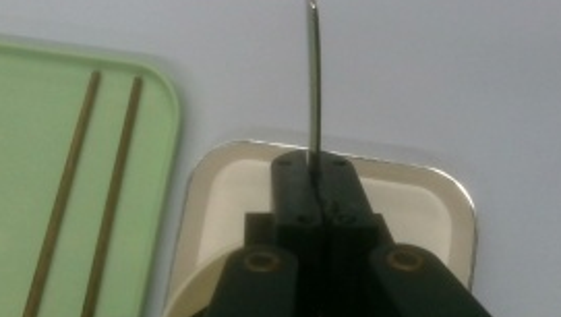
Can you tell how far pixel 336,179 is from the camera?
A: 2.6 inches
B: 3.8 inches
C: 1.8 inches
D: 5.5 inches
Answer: B
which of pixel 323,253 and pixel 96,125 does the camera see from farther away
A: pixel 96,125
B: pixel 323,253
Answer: A
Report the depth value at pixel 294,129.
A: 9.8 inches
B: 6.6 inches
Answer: A
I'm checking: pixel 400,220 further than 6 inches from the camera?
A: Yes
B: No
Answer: A
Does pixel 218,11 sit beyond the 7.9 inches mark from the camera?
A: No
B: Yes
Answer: B
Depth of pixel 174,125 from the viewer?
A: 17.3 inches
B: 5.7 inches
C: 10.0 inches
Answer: C
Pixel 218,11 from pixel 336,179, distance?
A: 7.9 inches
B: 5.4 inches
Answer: A
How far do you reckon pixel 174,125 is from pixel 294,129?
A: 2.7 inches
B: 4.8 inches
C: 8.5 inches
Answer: A
